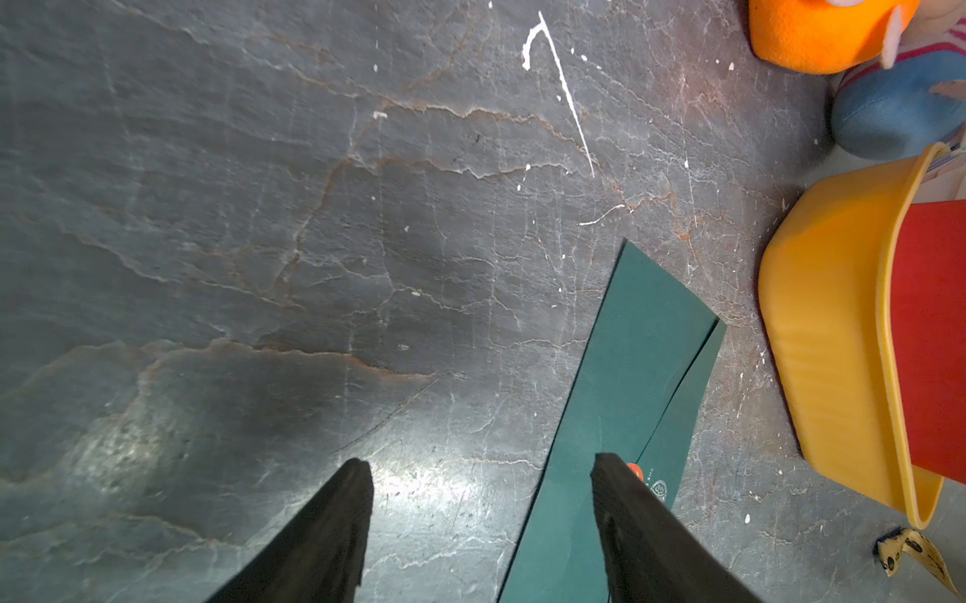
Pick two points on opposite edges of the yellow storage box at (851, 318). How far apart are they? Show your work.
Physical span ≈ 22.1 cm
Edge pixels: (850, 488), (853, 172)
Span in pixels = sqrt((853 - 850)^2 + (488 - 172)^2) = 316 px
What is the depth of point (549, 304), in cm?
15.5
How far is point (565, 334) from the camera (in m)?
0.160
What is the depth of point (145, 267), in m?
0.090
